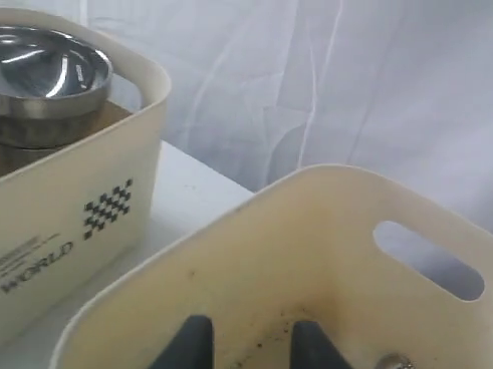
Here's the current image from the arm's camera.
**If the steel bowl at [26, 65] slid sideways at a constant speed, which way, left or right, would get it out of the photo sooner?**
Left.

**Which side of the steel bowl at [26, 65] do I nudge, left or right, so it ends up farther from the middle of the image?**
Right.

